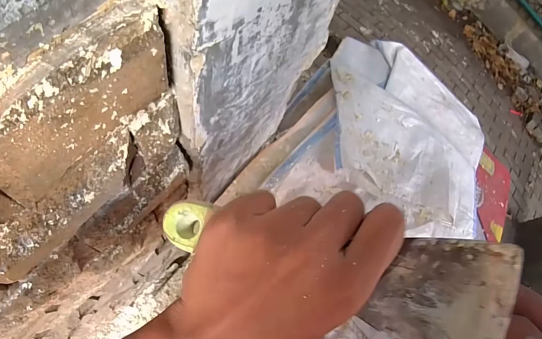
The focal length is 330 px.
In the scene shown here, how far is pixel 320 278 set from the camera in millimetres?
136

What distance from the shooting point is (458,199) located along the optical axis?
67.1 centimetres

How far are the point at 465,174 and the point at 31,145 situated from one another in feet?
2.757

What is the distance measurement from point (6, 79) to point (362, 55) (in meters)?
0.815

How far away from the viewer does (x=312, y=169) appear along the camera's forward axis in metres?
0.613

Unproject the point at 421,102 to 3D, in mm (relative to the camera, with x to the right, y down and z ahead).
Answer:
(384, -179, 779)

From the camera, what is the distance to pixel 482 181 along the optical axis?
784mm

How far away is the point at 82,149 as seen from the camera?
21.9 centimetres

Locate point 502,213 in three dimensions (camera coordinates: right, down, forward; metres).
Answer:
(0.663, 0.090, 0.770)

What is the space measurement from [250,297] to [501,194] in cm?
94.0

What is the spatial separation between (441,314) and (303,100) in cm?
59.5

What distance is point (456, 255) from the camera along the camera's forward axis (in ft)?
0.489

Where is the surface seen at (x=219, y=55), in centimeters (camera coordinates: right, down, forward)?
(-3.6, -8.8, 24.2)

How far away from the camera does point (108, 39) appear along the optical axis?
6.88 inches

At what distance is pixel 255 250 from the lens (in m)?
0.143

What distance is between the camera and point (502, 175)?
31.87 inches
